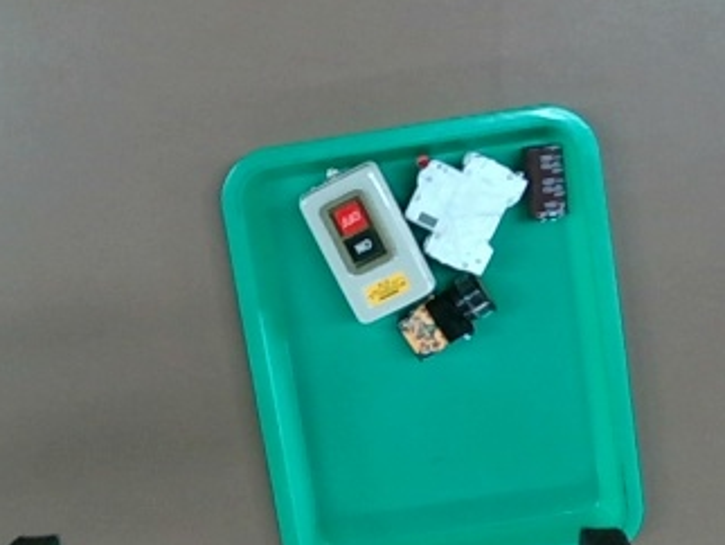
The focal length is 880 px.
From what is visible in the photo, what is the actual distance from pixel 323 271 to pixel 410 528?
208 mm

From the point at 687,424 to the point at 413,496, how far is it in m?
0.21

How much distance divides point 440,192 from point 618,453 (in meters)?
0.23

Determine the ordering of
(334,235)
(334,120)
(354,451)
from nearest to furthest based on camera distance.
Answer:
(334,235) → (334,120) → (354,451)

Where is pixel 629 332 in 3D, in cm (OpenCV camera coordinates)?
(19.7, 4.4, 64.4)

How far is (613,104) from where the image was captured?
2.016 feet

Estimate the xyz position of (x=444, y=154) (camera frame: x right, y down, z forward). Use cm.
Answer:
(5.8, -8.4, 61.6)

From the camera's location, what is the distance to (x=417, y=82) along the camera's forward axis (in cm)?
61.7

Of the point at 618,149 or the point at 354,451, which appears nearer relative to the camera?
the point at 618,149

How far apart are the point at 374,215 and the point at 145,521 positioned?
1.001ft

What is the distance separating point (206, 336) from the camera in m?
0.66

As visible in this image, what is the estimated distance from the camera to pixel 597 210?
60.8cm

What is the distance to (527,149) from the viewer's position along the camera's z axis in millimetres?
604

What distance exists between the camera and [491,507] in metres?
0.67

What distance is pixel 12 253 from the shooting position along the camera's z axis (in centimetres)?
65.1

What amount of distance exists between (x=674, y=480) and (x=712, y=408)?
0.06m

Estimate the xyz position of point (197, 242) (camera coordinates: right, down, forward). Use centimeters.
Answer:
(-12.1, -2.3, 64.4)

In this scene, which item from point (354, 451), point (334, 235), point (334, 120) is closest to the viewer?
point (334, 235)

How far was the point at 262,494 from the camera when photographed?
0.68 metres

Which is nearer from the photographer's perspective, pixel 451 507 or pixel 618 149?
pixel 618 149

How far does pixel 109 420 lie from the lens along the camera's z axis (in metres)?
0.67

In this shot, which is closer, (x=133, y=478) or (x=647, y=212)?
(x=647, y=212)

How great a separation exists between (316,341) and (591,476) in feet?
0.76
